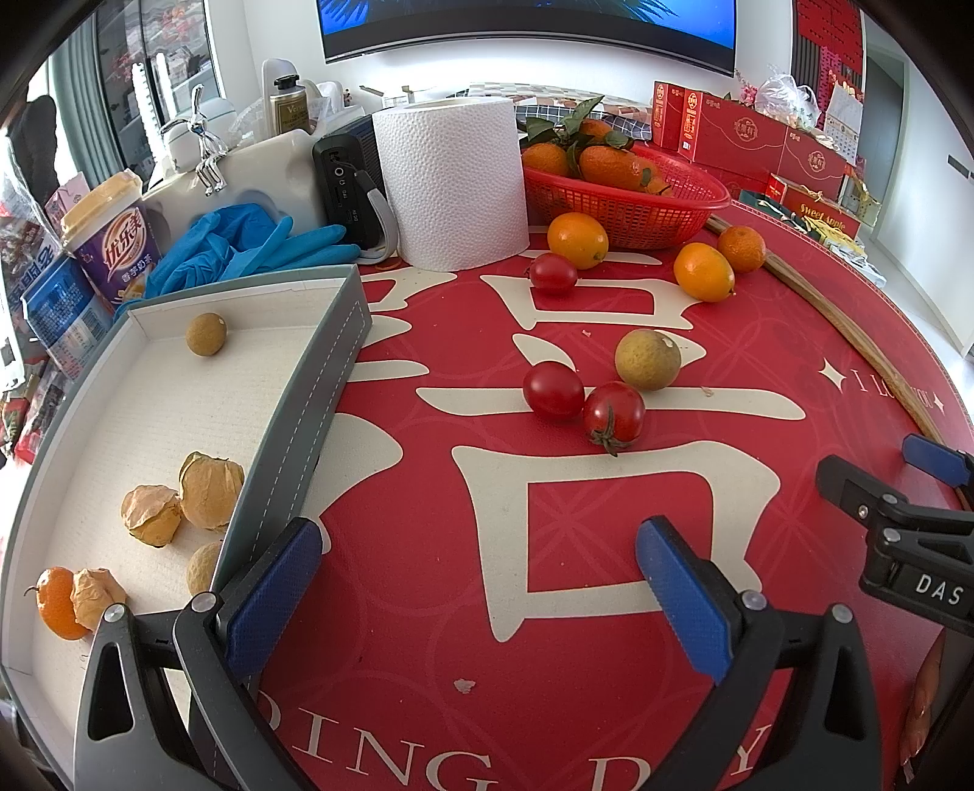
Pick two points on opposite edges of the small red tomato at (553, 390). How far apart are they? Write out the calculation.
Actual size ≈ 2.0 cm
Endpoints: (541, 415), (566, 366)
Apparent size = √((566 − 541)² + (415 − 366)²) = 55 px
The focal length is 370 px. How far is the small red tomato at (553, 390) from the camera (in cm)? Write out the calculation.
Depth = focal length × actual size ÷ apparent size = 370 × 2.0 ÷ 55 = 13.5 cm
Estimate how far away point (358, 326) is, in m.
0.164
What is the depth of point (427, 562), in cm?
11.2
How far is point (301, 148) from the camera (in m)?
0.173
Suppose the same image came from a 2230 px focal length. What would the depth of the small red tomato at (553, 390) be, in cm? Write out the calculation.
Depth = focal length × actual size ÷ apparent size = 2230 × 2.0 ÷ 55 = 81.1 cm
